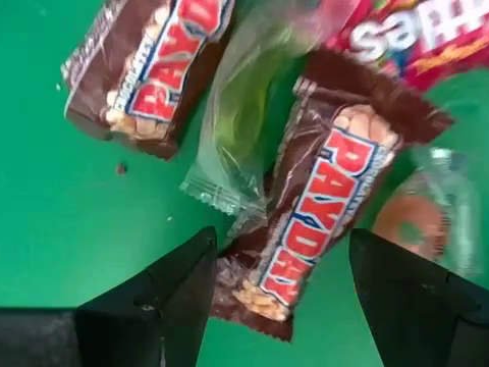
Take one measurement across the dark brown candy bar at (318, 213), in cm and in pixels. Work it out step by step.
Real size ~ 9.0 cm
Edges: (260, 330), (387, 76)
Size in pixels = sqrt((387 - 260)**2 + (330 - 76)**2) = 284 px
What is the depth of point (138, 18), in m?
0.084
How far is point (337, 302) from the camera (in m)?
0.139
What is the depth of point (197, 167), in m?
0.108
